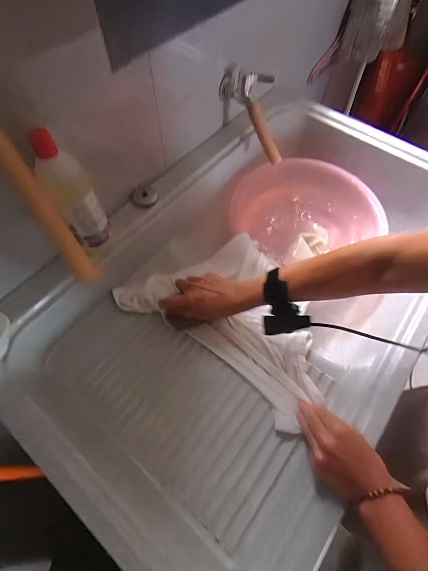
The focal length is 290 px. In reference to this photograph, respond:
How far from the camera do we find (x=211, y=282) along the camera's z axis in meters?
0.479

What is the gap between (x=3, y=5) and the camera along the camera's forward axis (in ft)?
2.198

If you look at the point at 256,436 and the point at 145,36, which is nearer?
the point at 256,436

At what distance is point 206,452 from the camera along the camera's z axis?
420mm

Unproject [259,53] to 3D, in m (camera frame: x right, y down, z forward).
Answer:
(0.207, -1.051, 1.303)

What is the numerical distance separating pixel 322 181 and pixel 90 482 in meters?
0.764

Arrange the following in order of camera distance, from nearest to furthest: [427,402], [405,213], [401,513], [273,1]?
[401,513]
[427,402]
[405,213]
[273,1]

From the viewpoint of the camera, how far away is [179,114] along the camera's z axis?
904 mm

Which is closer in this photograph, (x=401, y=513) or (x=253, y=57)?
(x=401, y=513)

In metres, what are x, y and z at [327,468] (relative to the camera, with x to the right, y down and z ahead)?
(0.131, 0.211, 0.333)

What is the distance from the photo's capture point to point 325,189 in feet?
2.402

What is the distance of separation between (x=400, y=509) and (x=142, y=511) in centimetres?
29.5

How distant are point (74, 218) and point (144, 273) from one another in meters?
0.203

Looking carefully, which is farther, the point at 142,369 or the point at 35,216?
the point at 142,369

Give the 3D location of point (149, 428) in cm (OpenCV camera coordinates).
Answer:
(-9.8, 21.7, 43.4)

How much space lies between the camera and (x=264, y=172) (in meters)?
0.723

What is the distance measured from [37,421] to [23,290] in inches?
8.23

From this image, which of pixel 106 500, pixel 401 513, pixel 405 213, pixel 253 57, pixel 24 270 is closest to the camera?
pixel 401 513

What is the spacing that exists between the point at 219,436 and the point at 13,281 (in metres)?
0.393

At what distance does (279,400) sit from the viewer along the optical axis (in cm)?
43.5

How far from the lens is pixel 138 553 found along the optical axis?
32.4cm

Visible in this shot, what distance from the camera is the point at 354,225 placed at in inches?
28.61

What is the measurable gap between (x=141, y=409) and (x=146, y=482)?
99 millimetres
